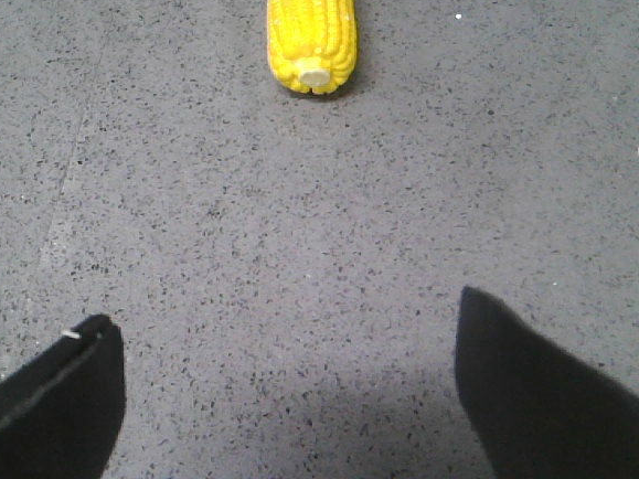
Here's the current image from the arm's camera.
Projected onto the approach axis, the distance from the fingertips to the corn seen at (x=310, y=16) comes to 21.5 cm.
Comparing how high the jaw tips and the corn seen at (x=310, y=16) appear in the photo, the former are lower.
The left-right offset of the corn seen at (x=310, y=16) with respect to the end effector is 1.1 cm right.
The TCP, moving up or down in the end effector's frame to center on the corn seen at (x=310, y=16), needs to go 6.1 cm up.
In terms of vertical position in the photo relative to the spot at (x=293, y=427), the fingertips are further up.
